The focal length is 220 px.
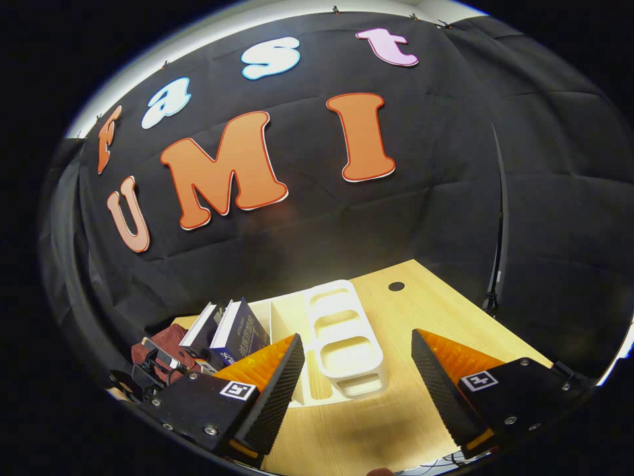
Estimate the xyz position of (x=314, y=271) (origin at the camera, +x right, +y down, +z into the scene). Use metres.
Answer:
(-0.012, 0.130, 0.727)

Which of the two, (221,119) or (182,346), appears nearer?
(182,346)

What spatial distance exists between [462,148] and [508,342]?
0.693m

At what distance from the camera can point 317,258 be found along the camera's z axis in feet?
2.301

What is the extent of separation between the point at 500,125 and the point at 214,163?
97.2 cm

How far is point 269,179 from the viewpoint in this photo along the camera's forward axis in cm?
55.5

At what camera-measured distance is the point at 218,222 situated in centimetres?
59.2

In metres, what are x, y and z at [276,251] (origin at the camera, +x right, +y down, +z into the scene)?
(-0.130, 0.048, 0.665)

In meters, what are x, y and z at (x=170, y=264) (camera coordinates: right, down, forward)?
(-0.530, 0.098, 0.623)

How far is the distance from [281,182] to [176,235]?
0.402 meters

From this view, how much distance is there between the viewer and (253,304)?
44.6cm

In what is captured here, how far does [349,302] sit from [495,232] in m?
0.744

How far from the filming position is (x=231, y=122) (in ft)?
1.568

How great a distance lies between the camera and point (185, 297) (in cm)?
68.7

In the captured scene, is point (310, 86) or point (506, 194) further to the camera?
point (506, 194)

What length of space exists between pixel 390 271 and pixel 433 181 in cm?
41.2

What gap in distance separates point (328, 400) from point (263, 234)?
20.75 inches

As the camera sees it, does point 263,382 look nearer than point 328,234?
Yes

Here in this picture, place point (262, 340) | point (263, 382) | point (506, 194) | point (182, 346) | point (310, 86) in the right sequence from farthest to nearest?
point (506, 194), point (310, 86), point (262, 340), point (182, 346), point (263, 382)

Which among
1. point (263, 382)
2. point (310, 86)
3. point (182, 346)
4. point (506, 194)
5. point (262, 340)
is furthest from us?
point (506, 194)

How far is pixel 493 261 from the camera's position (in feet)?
2.307

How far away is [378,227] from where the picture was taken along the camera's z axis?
675 mm

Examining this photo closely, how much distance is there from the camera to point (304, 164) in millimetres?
550
